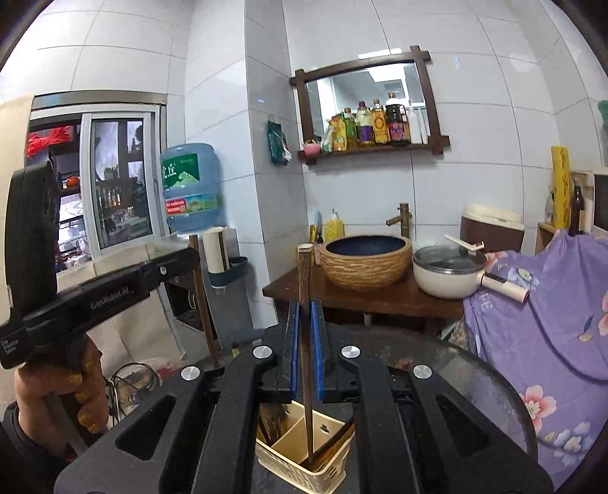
What's the camera depth reading for the spot at pixel (282,409)?
(1) 3.8 in (2) 6.0 in (3) 9.6 in

3

what is distance between the spot at pixel (204,168) and the spot at pixel (207,82)
(1) 21.0 in (2) 42.0 in

1

Work out how far the spot at pixel (209,170) is from the camera's viewpoint.
(1) 36.6 in (2) 21.6 in

1

The spot at pixel (204,168) is less than 60 in from camera, true?
(1) Yes (2) No

1

Estimate depth: the spot at pixel (161,328).
(1) 39.7 in (2) 18.4 in (3) 8.5 in

1

How much more remote from the camera is the spot at pixel (179,296) than the spot at pixel (430,362)?
(1) 23.3 in (2) 16.5 in

1

Quick one: depth of the spot at pixel (207,82)?
(1) 36.7 in (2) 80.1 in (3) 16.8 in

1

need distance the spot at pixel (282,409) to the spot at pixel (430,362)
(1) 7.3 in (2) 14.6 in

2

